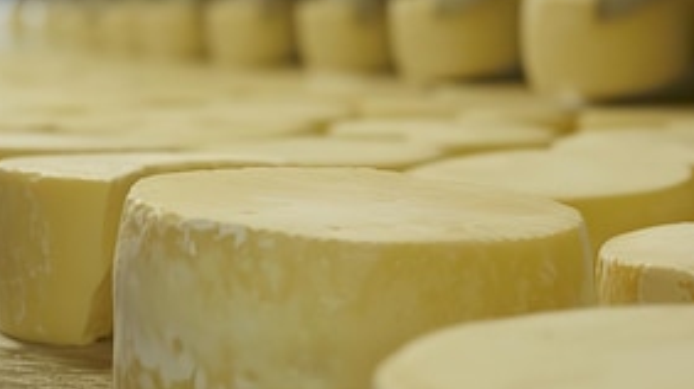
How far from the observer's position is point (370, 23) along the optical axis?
280 cm

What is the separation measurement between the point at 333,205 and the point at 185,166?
0.28 metres

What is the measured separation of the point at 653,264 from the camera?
67 centimetres

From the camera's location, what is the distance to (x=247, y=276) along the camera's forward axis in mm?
663

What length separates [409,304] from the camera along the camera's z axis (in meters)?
0.65

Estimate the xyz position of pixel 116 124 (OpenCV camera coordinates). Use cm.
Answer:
(-22, -7, 156)

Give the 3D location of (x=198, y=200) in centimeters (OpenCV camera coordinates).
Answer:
(-7, 0, 74)

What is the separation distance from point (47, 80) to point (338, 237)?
6.87 feet

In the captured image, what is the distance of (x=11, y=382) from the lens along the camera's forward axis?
822 millimetres

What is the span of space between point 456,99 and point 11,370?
1.34 meters

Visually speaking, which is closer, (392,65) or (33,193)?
(33,193)

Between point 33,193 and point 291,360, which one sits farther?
point 33,193

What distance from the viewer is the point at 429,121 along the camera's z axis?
163 centimetres

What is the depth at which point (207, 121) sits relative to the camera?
1.58 m

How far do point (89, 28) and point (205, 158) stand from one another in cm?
340

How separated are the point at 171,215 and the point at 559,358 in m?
0.26

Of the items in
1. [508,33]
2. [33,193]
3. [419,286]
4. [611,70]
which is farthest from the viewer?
[508,33]

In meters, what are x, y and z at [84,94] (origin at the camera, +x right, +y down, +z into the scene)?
(-0.35, -0.13, 2.15)

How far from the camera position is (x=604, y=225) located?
36.7 inches

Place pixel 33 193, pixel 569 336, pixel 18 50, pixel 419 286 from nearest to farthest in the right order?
1. pixel 569 336
2. pixel 419 286
3. pixel 33 193
4. pixel 18 50

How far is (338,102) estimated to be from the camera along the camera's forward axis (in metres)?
1.98

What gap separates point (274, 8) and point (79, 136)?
190 cm

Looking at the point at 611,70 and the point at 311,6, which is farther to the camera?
the point at 311,6
